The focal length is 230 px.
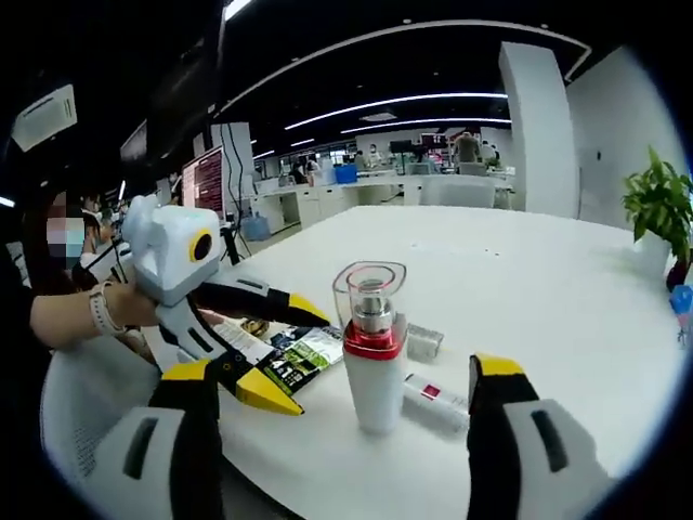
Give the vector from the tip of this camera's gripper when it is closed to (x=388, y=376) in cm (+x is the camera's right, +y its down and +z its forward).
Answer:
(1.7, 1.8, 0.1)

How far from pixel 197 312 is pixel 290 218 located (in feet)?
13.41

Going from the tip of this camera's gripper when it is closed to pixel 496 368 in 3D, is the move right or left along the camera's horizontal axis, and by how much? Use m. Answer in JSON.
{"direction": "right", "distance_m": 0.056}

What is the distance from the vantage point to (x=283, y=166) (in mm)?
5129

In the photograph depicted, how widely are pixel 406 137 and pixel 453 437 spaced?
18.267 feet

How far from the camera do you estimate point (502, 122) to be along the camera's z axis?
357.9 centimetres

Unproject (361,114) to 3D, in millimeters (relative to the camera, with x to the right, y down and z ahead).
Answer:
(406, -3402, 4556)

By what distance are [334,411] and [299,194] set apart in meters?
3.09

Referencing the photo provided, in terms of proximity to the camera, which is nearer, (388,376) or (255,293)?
(388,376)

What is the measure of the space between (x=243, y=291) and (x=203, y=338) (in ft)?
0.22

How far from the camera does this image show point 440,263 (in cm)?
47.5

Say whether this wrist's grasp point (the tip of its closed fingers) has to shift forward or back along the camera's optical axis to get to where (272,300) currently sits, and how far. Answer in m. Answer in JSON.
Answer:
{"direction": "forward", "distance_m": 0.078}

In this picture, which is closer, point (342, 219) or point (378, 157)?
point (342, 219)

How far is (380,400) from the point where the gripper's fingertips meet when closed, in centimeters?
5.0

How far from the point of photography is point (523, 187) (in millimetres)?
1837

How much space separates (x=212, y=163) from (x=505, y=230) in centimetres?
94.5

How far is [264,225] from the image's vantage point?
11.769 ft

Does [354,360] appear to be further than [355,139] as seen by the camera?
No

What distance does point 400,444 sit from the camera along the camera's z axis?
0.506ft

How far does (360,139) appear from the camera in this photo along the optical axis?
16.417ft

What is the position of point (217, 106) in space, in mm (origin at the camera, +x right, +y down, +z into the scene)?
(-279, -337, 361)

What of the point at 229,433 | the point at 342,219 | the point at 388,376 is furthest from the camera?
the point at 342,219

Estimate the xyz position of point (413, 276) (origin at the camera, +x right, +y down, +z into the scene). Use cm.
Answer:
(14.0, 3.4, 44.6)

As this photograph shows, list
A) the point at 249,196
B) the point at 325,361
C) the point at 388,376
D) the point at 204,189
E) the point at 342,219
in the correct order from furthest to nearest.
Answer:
the point at 249,196
the point at 342,219
the point at 204,189
the point at 325,361
the point at 388,376

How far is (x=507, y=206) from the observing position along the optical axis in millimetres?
2055

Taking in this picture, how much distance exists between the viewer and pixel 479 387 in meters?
0.07

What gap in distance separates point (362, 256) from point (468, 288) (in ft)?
0.93
